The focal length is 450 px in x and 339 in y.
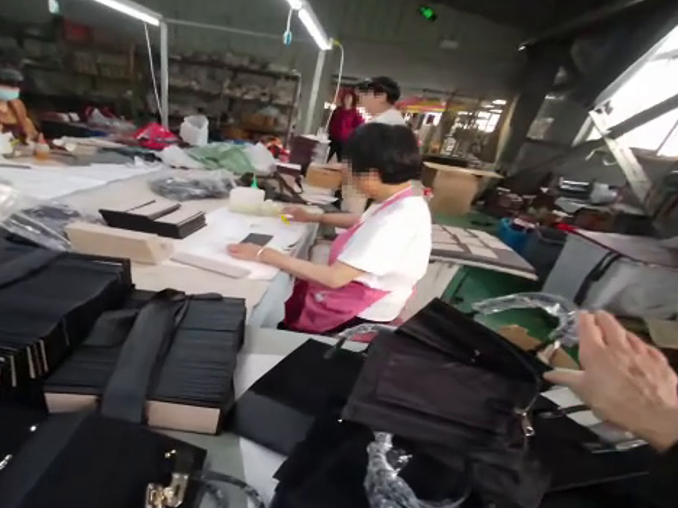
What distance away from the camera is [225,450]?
57.1 centimetres

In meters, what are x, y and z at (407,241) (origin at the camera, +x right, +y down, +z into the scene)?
(0.189, -0.040, 1.294)

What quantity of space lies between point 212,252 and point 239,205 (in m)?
0.55

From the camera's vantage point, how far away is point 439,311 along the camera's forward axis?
67.1cm

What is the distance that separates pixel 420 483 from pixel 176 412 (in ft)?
1.08

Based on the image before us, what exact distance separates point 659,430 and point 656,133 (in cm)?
737.3

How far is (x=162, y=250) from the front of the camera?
4.130 feet

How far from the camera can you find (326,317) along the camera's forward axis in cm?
143.9

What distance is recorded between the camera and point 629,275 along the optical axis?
9.877 feet

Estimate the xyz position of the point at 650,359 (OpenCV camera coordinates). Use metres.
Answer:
(0.280, 0.129, 0.411)

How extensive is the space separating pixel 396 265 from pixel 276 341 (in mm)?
589

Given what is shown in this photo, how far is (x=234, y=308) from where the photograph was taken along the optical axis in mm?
859

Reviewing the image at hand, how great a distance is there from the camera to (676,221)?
4482 mm

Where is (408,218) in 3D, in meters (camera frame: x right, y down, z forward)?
(0.192, -0.125, 1.309)

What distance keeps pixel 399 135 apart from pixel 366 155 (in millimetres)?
131

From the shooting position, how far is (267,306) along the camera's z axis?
109.2 centimetres

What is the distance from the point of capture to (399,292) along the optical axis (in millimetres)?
1406
